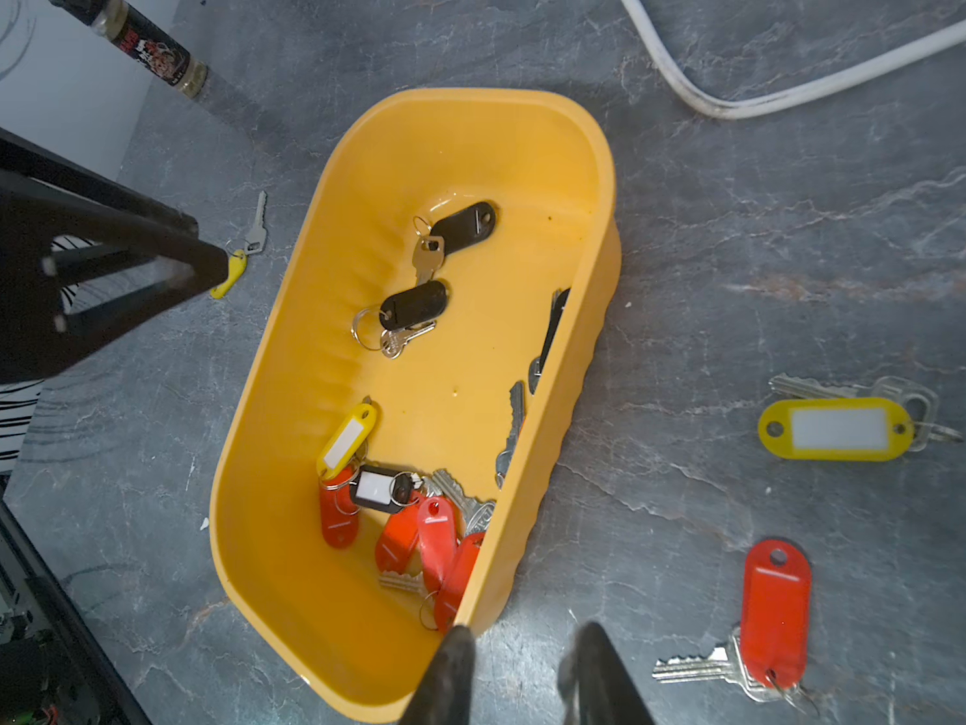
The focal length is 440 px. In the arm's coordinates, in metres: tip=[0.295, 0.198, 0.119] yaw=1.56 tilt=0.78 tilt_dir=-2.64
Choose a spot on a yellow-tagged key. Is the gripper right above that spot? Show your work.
Yellow-tagged key: pixel (808, 429)
Going straight down, the gripper lands at: (637, 557)
Offset right in the picture ≈ 0.068 m
Offset up in the picture ≈ 0.050 m
Picture right, in the arm's axes = (cos(yaw), sin(yaw)) = (cos(1.56), sin(1.56)) = (0.011, 1.000)
Picture up, in the arm's axes = (-sin(yaw), cos(yaw)) = (-1.000, 0.011)
Move = offset right * picture right + offset up * picture up = 0.068 * (0.011, 1.000) + 0.050 * (-1.000, 0.011) = (-0.049, 0.069) m
Target = tip + move = (0.295, 0.198) + (-0.049, 0.069) = (0.246, 0.267) m
Length of the move = sqrt((-0.049)^2 + 0.069^2) = 0.085 m
Lined up (within 0.02 m)? 0.085 >= 0.02, so no
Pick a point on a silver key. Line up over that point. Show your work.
Silver key: pixel (257, 236)
Going straight down, the gripper lands at: (637, 557)
Offset right in the picture ≈ -0.299 m
Offset up in the picture ≈ 0.212 m
Picture right, in the arm's axes = (cos(yaw), sin(yaw)) = (cos(1.56), sin(1.56)) = (0.011, 1.000)
Picture up, in the arm's axes = (-sin(yaw), cos(yaw)) = (-1.000, 0.011)
Move = offset right * picture right + offset up * picture up = -0.299 * (0.011, 1.000) + 0.212 * (-1.000, 0.011) = (-0.215, -0.297) m
Target = tip + move = (0.295, 0.198) + (-0.215, -0.297) = (0.080, -0.099) m
Length of the move = sqrt((-0.215)^2 + (-0.297)^2) = 0.367 m
Lined up to begin with (within 0.02 m)? 0.367 >= 0.02, so no
